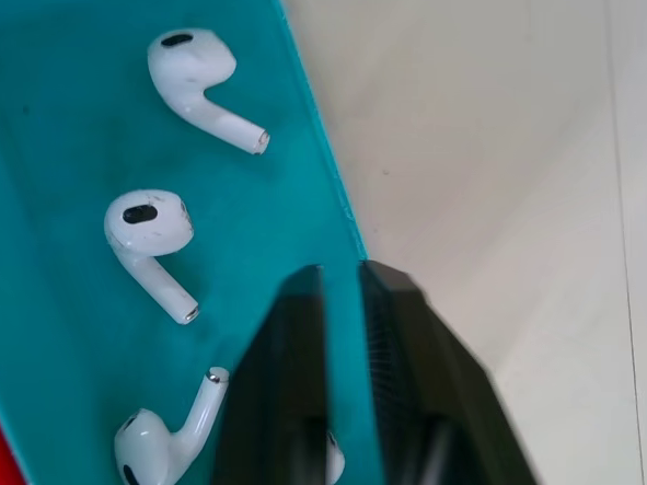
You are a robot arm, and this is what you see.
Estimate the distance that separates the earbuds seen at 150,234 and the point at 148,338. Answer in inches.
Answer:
1.4 inches
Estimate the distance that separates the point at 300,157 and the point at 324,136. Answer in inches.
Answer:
0.4 inches
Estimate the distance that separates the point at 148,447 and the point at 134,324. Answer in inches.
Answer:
1.4 inches
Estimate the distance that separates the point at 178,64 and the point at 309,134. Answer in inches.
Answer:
1.8 inches
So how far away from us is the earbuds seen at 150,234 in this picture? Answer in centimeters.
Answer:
11.1 centimeters
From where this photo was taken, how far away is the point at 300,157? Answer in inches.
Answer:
5.7 inches
